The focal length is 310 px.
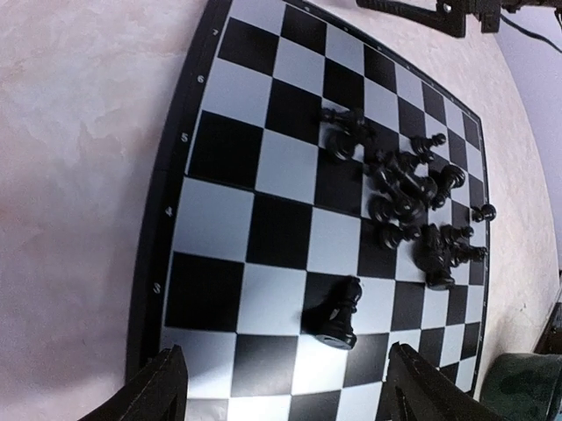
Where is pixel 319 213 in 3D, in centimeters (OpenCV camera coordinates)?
(1.9, 0.1, 15.6)

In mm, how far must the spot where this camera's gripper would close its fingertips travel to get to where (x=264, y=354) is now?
42

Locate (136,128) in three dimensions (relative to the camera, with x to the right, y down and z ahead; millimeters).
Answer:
(-70, -40, 135)

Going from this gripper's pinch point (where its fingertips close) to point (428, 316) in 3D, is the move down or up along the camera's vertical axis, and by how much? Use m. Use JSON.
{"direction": "down", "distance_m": 0.021}

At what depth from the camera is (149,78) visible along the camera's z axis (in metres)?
0.140

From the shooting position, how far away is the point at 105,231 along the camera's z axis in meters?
0.123

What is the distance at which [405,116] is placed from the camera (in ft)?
0.664

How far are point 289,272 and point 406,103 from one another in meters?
0.152

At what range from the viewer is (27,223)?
0.345 ft

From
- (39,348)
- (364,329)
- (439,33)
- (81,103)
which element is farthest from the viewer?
(439,33)

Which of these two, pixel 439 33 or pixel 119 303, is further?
pixel 439 33

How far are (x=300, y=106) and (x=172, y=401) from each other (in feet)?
0.485

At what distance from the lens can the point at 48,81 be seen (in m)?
0.114

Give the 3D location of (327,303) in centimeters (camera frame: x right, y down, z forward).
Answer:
(2.3, 4.7, 15.1)

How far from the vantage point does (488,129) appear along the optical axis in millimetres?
314

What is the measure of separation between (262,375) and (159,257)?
0.071m

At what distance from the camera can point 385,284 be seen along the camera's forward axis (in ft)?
0.561

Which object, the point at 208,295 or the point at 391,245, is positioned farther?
the point at 391,245

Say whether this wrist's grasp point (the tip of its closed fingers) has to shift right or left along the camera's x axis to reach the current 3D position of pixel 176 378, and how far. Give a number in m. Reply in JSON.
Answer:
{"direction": "left", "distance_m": 0.036}

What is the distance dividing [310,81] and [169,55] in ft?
0.264

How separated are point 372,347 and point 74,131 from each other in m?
0.193

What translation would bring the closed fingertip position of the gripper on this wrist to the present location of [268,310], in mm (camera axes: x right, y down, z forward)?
(-7, -6, 42)

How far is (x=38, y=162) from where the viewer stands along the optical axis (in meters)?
0.110

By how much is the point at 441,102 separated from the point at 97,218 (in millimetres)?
265

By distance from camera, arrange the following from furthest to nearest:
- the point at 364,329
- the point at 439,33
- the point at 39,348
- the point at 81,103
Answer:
the point at 439,33
the point at 364,329
the point at 81,103
the point at 39,348

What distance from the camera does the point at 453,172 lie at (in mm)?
204

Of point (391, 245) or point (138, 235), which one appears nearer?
point (138, 235)
